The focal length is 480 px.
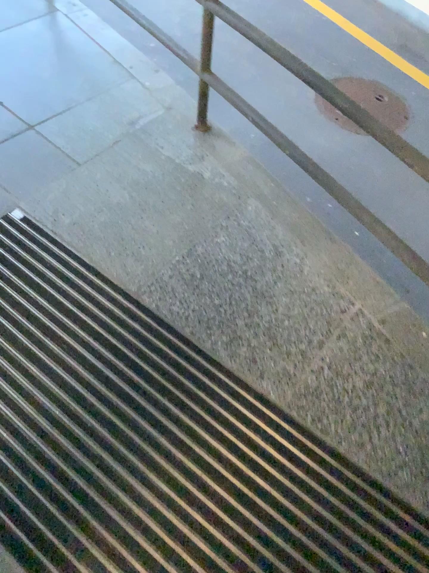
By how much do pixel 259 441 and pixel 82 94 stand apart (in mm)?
1587

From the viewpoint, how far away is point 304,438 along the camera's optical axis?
3.95ft

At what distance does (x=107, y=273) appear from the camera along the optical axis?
4.79 ft

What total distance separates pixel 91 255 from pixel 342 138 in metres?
2.62

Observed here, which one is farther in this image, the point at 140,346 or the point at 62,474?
the point at 140,346

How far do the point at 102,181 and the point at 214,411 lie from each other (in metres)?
0.93

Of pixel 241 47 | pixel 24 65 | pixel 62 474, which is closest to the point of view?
pixel 62 474

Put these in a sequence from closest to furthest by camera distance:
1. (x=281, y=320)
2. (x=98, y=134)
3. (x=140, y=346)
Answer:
1. (x=140, y=346)
2. (x=281, y=320)
3. (x=98, y=134)

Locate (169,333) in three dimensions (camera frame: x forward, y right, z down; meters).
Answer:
(1.36, -0.12, 0.15)

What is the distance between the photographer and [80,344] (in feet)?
4.31

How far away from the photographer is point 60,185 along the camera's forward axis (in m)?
1.67

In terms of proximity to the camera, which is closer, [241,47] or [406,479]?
[406,479]

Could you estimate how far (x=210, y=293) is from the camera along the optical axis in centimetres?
145

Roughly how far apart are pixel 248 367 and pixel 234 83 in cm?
313

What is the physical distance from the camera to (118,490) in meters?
1.10

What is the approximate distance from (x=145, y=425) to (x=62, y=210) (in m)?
0.80

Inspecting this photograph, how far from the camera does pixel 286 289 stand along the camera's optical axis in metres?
1.48

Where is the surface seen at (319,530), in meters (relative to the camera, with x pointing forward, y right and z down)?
(1.09, 0.24, 0.57)

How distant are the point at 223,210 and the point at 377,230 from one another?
0.53m

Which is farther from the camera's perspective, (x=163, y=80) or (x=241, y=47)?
(x=241, y=47)

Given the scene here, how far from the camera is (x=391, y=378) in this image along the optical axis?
1.33 metres

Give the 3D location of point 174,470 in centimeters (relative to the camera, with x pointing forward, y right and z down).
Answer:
(113, -9, 45)

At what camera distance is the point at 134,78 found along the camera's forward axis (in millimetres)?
2104
